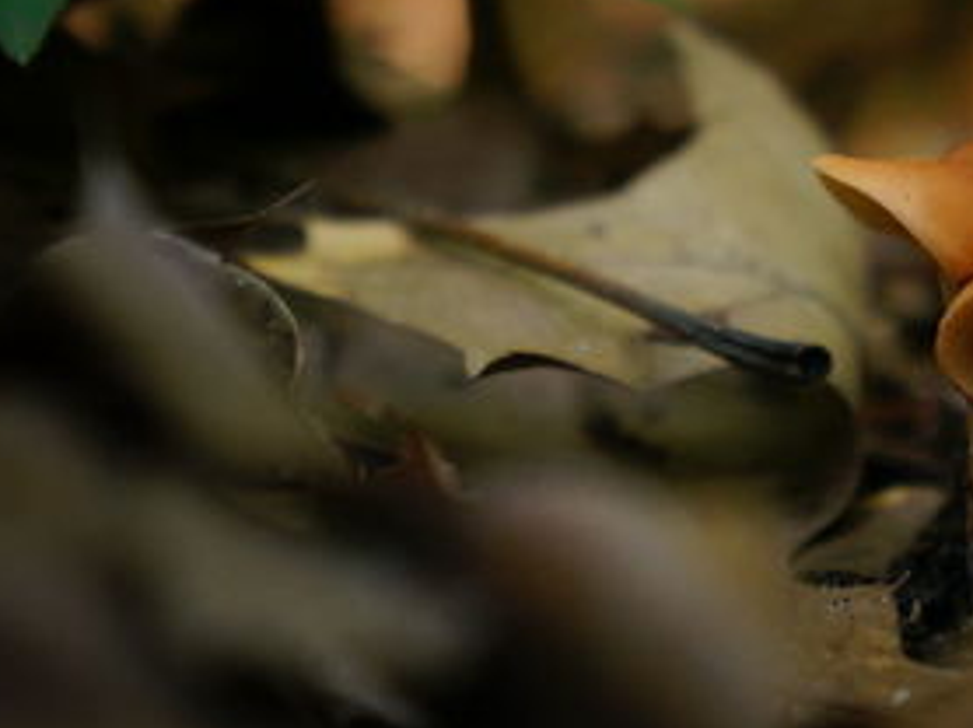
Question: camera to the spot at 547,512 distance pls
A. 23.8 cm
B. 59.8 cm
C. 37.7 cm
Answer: A

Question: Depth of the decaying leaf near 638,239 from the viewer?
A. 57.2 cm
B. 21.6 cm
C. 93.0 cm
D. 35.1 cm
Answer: D

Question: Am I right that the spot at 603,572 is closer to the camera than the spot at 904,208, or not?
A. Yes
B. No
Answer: A

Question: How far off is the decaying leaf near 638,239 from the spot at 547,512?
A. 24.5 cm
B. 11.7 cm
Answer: B

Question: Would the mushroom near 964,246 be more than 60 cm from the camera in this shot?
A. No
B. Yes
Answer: A

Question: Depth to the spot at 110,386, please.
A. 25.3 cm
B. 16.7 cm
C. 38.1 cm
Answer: A

